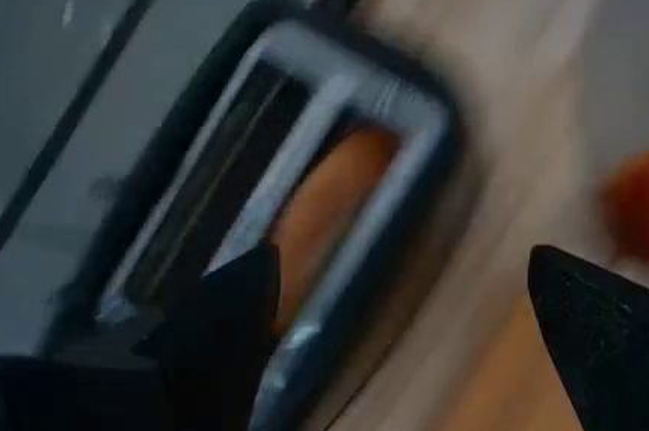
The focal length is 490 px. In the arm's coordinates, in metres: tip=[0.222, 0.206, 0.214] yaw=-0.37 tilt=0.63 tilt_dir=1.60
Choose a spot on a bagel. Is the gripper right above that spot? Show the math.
Bagel: pixel (329, 204)
Going straight down, the gripper lands at: (478, 287)
Offset right in the picture ~ -0.043 m
Offset up in the picture ~ 0.027 m
Picture right, in the arm's axes = (cos(yaw), sin(yaw)) = (cos(-0.37), sin(-0.37)) = (0.932, -0.362)
Picture up, in the arm's axes = (-sin(yaw), cos(yaw)) = (0.362, 0.932)
Move = offset right * picture right + offset up * picture up = -0.043 * (0.932, -0.362) + 0.027 * (0.362, 0.932) = (-0.030, 0.041) m
Target = tip + move = (0.222, 0.206) + (-0.030, 0.041) = (0.192, 0.247) m
Distance to move = sqrt((-0.030)**2 + 0.041**2) = 0.051 m
Lined up (within 0.02 m)? 0.051 >= 0.02, so no
